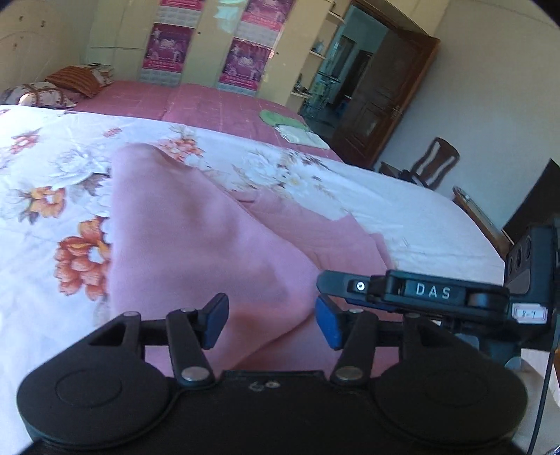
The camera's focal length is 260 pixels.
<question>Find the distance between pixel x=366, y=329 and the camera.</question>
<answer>0.08 metres</answer>
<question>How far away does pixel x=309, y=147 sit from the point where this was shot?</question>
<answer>1.30 metres</answer>
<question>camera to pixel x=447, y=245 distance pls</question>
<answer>0.50 metres</answer>
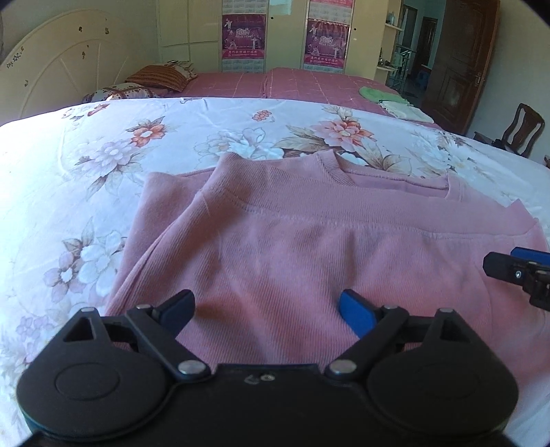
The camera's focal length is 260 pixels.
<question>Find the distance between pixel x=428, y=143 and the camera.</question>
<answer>0.36 metres</answer>
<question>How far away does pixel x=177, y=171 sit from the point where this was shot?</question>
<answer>0.26 metres</answer>
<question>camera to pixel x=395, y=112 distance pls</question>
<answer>1.10 metres</answer>
